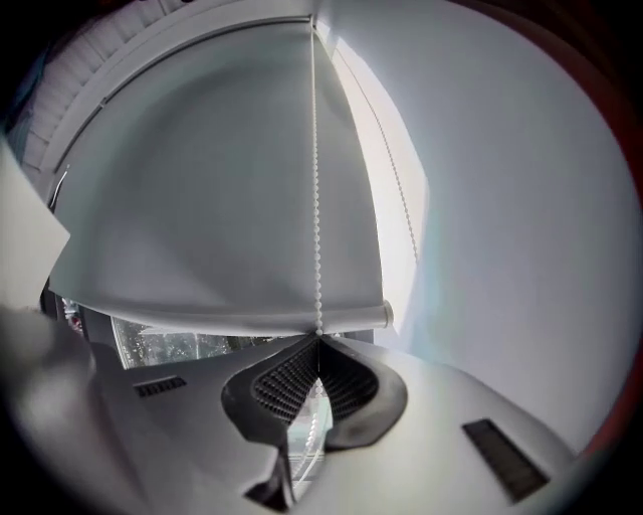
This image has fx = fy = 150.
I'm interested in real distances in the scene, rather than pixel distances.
Q1. The point at x=244, y=221 is how far from the point at x=264, y=318?
A1. about 0.079 metres

Q2. The point at x=276, y=324 — depth?
A2. about 0.111 metres

Q3. How far apart are the point at x=240, y=141 and the point at x=206, y=271 in real space, point to point?
A3. about 0.128 metres

